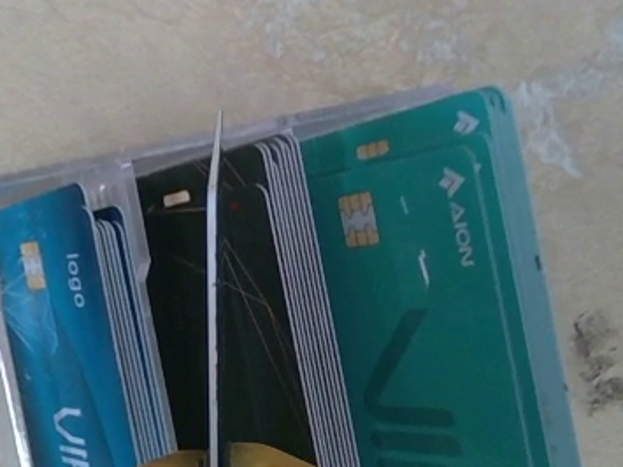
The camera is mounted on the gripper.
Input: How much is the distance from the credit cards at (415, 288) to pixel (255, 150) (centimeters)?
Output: 4.1
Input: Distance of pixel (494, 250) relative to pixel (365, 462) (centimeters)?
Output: 5.2
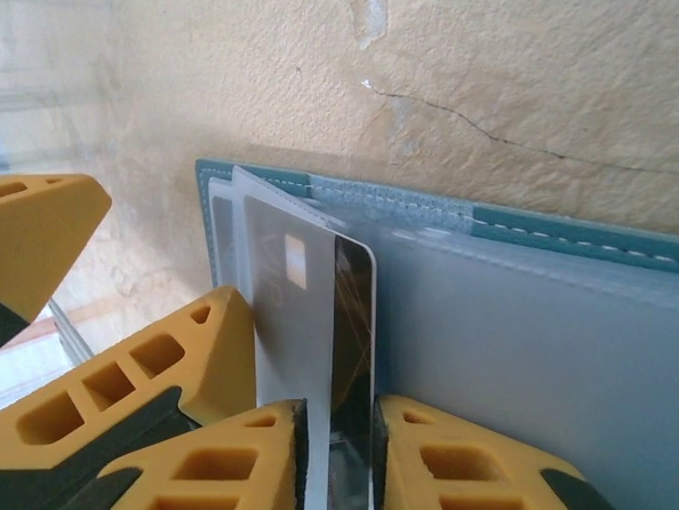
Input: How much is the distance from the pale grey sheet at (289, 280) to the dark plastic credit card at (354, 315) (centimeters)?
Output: 2.4
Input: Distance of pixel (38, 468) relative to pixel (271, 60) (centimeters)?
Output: 9.5
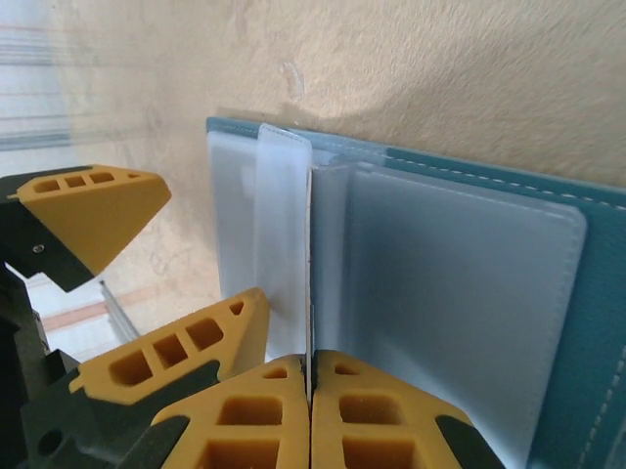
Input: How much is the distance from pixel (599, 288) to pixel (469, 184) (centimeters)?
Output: 3.1
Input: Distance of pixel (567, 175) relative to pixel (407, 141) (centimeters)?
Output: 3.6
